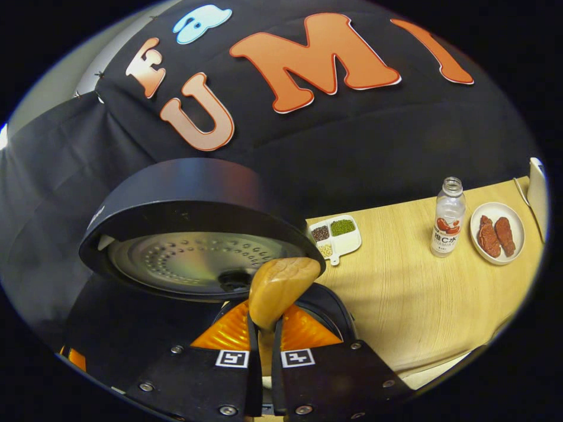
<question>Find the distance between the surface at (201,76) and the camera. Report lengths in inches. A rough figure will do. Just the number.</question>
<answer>15</answer>
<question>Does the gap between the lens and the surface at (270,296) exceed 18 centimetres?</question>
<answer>no</answer>
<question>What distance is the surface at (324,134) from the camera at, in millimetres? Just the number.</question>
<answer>462</answer>
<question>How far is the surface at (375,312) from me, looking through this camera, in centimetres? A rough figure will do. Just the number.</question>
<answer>28</answer>
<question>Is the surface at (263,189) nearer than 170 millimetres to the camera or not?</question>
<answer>yes</answer>
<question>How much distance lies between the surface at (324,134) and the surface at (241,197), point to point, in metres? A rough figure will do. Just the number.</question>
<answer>0.46</answer>
